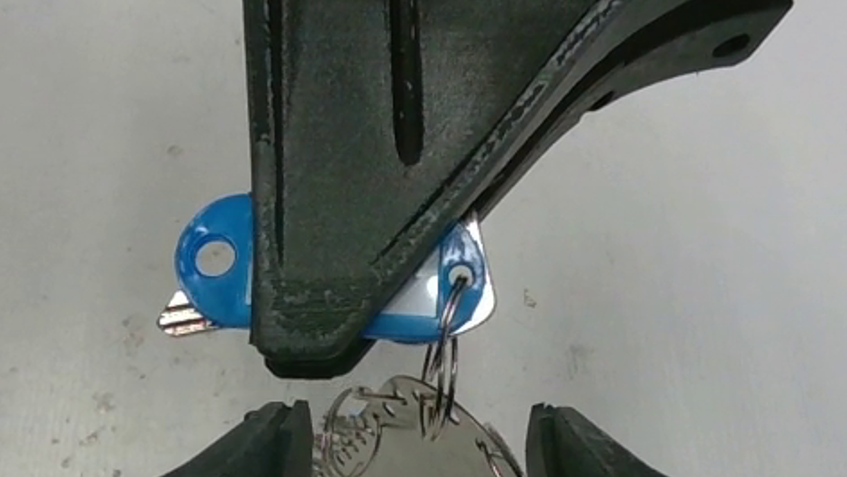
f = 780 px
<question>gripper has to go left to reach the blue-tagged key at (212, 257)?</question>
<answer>yes</answer>
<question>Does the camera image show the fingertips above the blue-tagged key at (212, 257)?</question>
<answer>no</answer>
